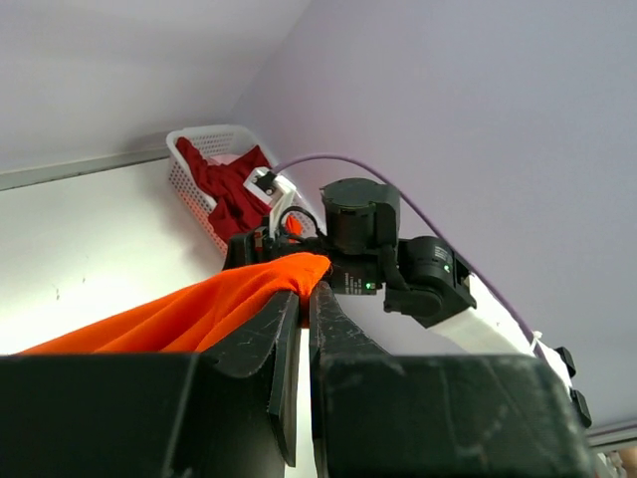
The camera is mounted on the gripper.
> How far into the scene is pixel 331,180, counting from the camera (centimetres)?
The camera is 89.3 centimetres from pixel 331,180.
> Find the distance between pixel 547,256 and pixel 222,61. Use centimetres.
Looks like 73.1 centimetres.
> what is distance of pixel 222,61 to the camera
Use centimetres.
About 76.4 centimetres.
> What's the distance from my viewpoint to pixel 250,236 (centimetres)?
Looks like 36.7 centimetres.
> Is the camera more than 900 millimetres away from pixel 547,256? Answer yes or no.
No.
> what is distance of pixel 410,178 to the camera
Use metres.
0.802 metres, roughly.
